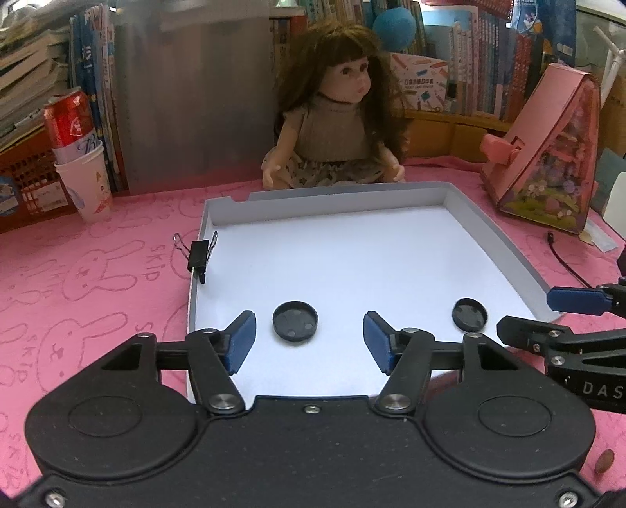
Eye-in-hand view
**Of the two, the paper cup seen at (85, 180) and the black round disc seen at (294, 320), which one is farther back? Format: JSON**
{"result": "paper cup"}

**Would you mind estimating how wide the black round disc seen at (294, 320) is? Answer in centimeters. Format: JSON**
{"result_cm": 3.4}

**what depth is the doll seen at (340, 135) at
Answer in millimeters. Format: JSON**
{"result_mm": 351}

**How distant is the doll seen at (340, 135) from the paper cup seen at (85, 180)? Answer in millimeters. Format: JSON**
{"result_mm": 339}

